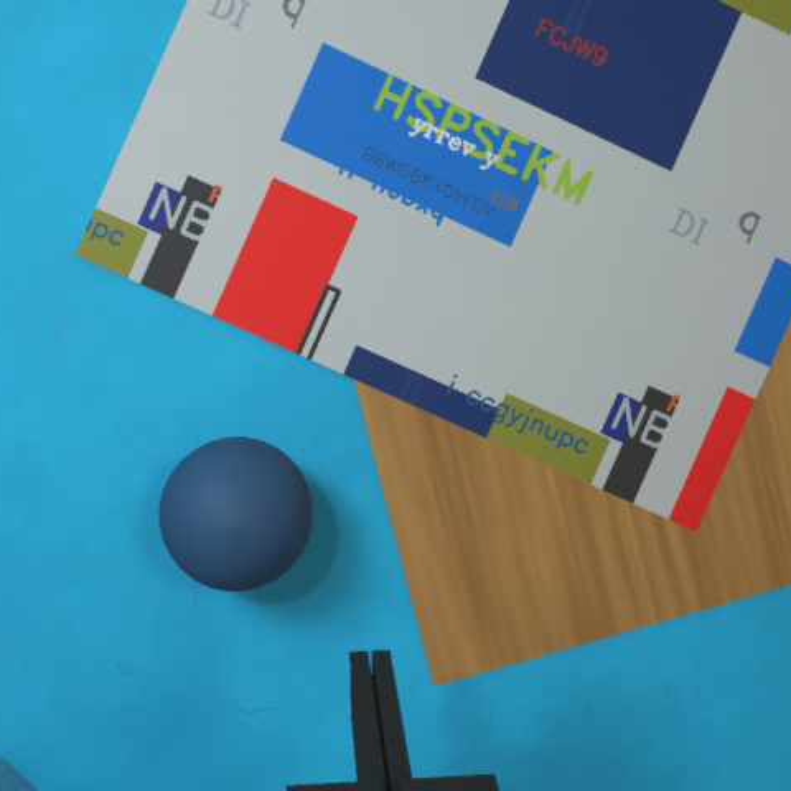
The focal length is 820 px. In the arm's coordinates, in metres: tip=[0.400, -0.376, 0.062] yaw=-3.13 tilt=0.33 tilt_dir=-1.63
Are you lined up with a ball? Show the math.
Ball: pixel (236, 514)
Going straight down, the gripper lands at: (334, 555)
Gap right in the picture ≈ -0.027 m
Gap up in the picture ≈ 0.021 m
Picture right, in the arm's axes = (cos(yaw), sin(yaw)) = (cos(-3.13), sin(-3.13)) = (-1.000, -0.012)
Picture up, in the arm's axes = (-sin(yaw), cos(yaw)) = (0.012, -1.000)
Move = gap right × picture right + gap up × picture up = -0.027 × (-1.000, -0.012) + 0.021 × (0.012, -1.000) = (0.027, -0.021) m
Goal = tip + move = (0.400, -0.376) + (0.027, -0.021) = (0.427, -0.397) m
Distance to move = √(0.027² + (-0.021)²) = 0.034 m
Lined up (within 0.02 m)? 0.034 ≥ 0.02, so no
